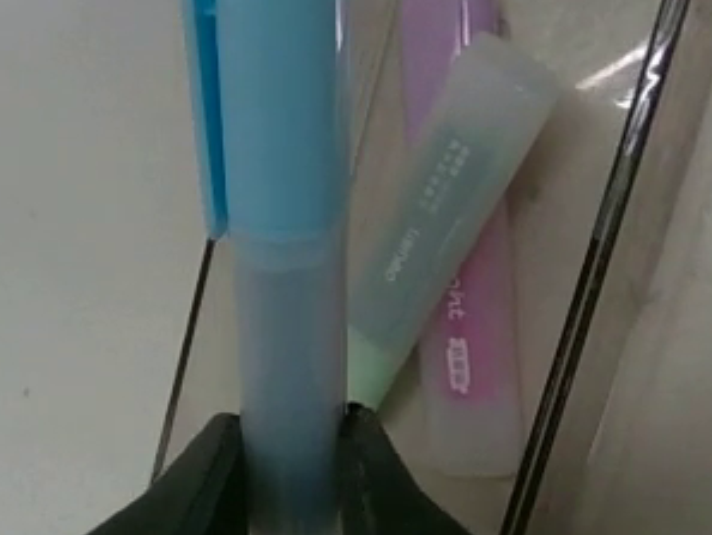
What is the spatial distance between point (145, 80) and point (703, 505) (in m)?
0.20

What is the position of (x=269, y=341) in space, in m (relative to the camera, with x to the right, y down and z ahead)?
(-0.012, 0.010, 0.127)

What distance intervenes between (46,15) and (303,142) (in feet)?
0.72

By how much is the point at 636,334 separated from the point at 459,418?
5.0 centimetres

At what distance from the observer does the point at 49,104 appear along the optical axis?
30.4cm

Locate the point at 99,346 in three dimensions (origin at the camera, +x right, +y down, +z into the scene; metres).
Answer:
(-0.081, 0.025, 0.296)

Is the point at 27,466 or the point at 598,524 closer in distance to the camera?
the point at 598,524

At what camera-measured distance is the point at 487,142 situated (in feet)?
0.68

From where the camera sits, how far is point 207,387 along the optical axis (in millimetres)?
280

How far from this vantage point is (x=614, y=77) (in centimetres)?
22.1

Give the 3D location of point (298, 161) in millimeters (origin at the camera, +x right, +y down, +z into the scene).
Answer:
(-7, -13, 117)

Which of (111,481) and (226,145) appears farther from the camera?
(111,481)

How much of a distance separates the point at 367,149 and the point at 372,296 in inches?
2.31

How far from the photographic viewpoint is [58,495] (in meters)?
0.30

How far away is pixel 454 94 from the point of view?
8.15 inches

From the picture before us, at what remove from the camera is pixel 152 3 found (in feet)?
0.94

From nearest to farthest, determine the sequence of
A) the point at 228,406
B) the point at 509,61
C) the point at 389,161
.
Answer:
the point at 509,61 → the point at 389,161 → the point at 228,406

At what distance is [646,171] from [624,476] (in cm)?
7.2

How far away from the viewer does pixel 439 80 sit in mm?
219

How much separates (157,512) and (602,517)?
15.5 cm

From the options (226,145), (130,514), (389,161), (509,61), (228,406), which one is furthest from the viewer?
(228,406)

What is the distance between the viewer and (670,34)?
21.8 cm
